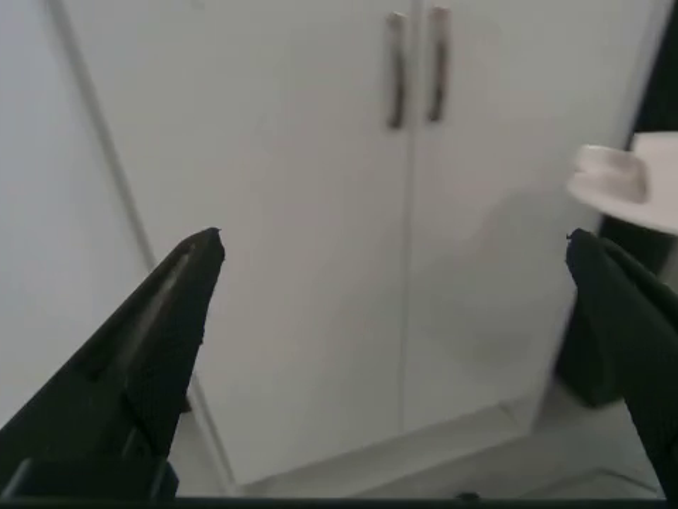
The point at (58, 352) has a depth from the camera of 26.5 inches.
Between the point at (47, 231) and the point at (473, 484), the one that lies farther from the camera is the point at (473, 484).
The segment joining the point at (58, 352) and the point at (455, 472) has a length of 24.3 inches.
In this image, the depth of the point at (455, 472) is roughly 27.9 inches.
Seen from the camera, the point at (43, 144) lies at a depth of 19.9 inches.
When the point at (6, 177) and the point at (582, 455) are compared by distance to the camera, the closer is the point at (6, 177).
